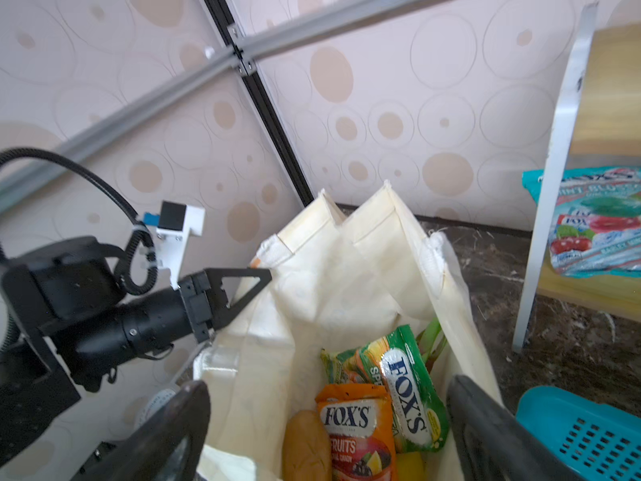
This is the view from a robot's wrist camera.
What is the depth value of point x=407, y=16, in cm? Format: JSON

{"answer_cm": 41.8}

What's the depth to point x=37, y=140, in cm? Format: JSON

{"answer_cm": 42.5}

How far does point x=381, y=445 lie from the point of view of this shot, in cm? Format: JSON

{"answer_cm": 27.9}

Checking: how far is point x=304, y=72 from point x=416, y=144, in cm? Format: JSON

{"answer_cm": 28.5}

Can you measure point x=407, y=16 to point x=37, y=140, in cm? Format: JSON

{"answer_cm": 60.2}

Based on this photo, what's the distance between point x=553, y=461 and point x=631, y=29, in cm? Format: JSON

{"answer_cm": 39.6}

